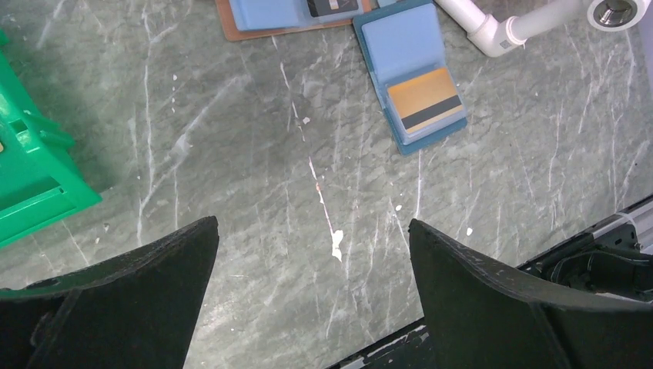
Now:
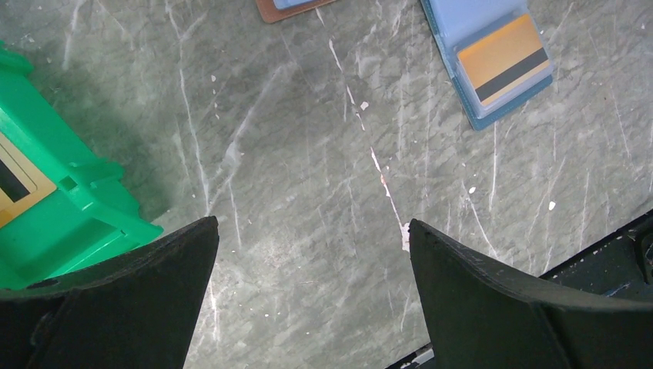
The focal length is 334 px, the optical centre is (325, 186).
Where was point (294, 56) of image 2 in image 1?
[249, 70]
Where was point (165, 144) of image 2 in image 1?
[120, 126]
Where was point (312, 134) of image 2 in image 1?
[257, 137]
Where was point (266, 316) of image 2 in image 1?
hidden
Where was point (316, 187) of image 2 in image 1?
[255, 185]
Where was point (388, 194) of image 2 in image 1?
[322, 201]
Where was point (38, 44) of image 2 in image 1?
[18, 23]
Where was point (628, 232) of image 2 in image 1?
[536, 264]
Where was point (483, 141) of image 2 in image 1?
[409, 165]
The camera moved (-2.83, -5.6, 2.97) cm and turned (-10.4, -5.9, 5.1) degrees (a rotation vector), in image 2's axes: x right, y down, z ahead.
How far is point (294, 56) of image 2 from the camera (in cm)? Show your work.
Same point in image 1: (249, 70)
Lens distortion: small
With the camera's turn undone = (249, 70) rotated by (10.4, 5.9, -5.1) degrees = (266, 6)
Disparity in y = 6 - 56 = -50 px
Pixels from centre = 6 - 186 = -180 px
Depth = (focal length * move down - pixels from centre * move ahead) / disparity = (334 * (-5.6) - (-180) * 2.97) / (-50) = (-1870.4 - (-534.6)) / (-50) = -1335.8 / (-50) = 26.7 cm
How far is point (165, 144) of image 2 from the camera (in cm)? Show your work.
Same point in image 1: (120, 126)
Lens distortion: small
With the camera's turn undone = (120, 126) rotated by (10.4, 5.9, -5.1) degrees = (150, 83)
Disparity in y = 83 - 144 = -61 px
Pixels from centre = 83 - 186 = -103 px
Depth = (focal length * move down - pixels from centre * move ahead) / disparity = (334 * (-5.6) - (-103) * 2.97) / (-61) = (-1870.4 - (-305.91)) / (-61) = -1564.49 / (-61) = 25.6 cm
